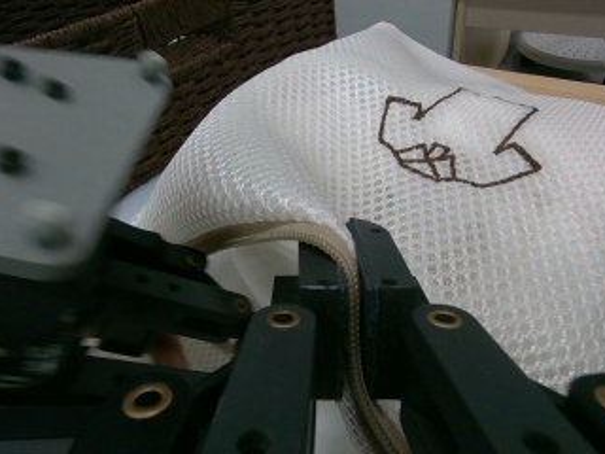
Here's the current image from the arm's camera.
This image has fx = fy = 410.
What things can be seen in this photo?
A white mesh bag with beige trim and a brown stitched design, a dark brown woven basket, and the black gripper are in view.

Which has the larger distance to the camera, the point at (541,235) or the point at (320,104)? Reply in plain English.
The point at (320,104) is the more distant one.

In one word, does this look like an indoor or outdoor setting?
Indoor

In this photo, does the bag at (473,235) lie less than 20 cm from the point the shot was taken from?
yes

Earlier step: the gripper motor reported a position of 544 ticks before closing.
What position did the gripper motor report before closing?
544 ticks

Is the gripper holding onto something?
Yes, its jaws are closed on an edge of the fabric.

